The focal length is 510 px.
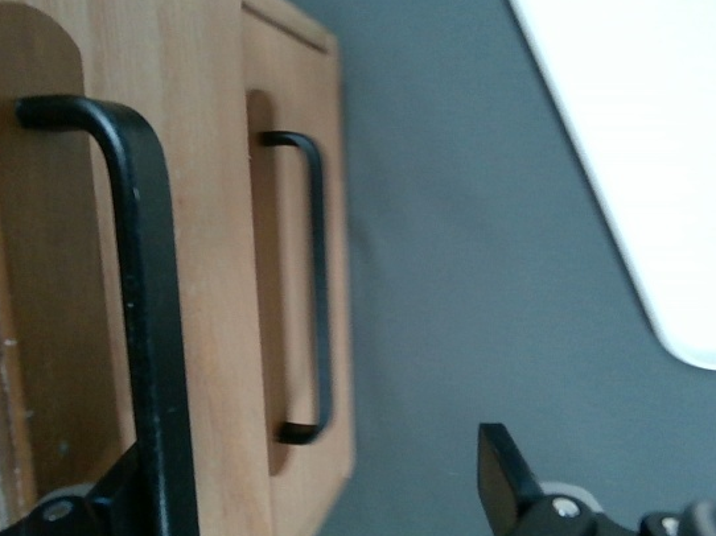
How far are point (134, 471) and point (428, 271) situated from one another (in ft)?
0.961

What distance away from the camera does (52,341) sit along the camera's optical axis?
0.133m

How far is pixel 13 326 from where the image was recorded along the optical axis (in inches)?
4.84

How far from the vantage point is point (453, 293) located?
38.4 cm

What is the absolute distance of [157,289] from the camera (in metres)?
0.117

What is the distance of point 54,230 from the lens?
134 millimetres

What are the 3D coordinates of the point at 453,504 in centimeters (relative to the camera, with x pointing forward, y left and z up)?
(41.4, -7.8, -19.2)

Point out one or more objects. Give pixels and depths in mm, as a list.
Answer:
- black handle (144, 325): 113 mm

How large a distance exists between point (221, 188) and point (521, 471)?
15.3cm

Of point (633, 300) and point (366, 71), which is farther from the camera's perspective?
point (366, 71)

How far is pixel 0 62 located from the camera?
12.1cm

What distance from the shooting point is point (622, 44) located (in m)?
0.321

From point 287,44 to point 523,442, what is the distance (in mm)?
324

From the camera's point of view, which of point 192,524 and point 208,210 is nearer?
point 192,524

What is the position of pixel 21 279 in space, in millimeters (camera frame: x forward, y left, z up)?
(125, 84, -3)

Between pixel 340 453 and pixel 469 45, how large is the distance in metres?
0.313

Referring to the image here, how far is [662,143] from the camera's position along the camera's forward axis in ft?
1.062

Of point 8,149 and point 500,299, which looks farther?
point 500,299
